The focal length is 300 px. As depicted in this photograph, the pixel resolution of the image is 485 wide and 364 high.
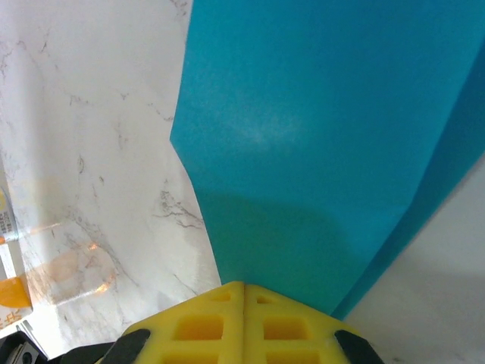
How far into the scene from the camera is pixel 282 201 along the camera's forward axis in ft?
0.261

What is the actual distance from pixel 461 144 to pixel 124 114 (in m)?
0.122

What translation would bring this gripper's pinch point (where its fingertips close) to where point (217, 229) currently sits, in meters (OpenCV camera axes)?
(-0.009, -0.021, 0.008)

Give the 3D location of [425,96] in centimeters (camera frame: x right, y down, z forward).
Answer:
(3.3, -1.6, 5.3)

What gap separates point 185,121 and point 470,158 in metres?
0.080

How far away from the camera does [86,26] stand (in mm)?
134

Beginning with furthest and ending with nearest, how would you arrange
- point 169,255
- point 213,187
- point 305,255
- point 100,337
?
1. point 100,337
2. point 169,255
3. point 213,187
4. point 305,255

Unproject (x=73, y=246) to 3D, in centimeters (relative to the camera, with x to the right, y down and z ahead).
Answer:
(-12.8, 4.7, 22.5)

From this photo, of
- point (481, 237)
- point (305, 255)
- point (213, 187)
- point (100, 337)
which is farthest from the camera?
point (100, 337)

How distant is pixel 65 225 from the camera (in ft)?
0.748

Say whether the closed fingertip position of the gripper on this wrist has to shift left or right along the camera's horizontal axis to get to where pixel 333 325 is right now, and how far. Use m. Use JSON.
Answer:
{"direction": "right", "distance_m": 0.020}

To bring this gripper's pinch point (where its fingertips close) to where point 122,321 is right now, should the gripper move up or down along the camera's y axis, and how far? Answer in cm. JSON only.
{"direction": "down", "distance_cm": 5.4}

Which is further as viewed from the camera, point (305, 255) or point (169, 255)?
point (169, 255)

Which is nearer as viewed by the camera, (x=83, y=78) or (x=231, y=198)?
(x=231, y=198)

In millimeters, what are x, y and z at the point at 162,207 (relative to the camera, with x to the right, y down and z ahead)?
(-34, 10, 128)

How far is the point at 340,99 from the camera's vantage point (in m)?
0.063

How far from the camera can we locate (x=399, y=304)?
69 mm

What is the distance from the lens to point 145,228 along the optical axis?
0.466 ft

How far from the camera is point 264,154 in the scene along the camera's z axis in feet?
0.266

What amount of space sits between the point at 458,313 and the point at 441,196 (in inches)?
1.02

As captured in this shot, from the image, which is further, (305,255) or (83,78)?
(83,78)

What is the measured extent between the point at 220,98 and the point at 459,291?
74 mm

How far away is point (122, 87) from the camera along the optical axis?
0.413ft

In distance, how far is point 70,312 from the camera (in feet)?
0.930

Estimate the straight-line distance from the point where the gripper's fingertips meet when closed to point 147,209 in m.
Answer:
0.066

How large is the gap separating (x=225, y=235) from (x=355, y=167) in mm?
49
